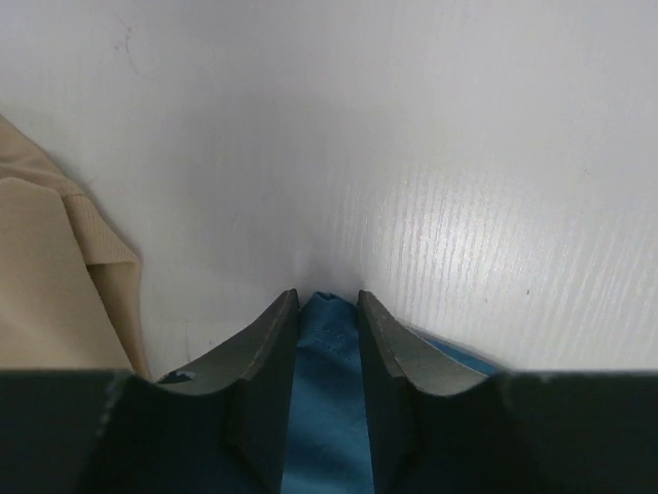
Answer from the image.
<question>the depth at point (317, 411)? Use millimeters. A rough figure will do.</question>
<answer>160 millimetres</answer>
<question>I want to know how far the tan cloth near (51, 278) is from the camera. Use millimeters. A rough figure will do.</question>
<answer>128 millimetres</answer>
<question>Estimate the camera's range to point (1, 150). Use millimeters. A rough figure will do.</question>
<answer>131 millimetres</answer>
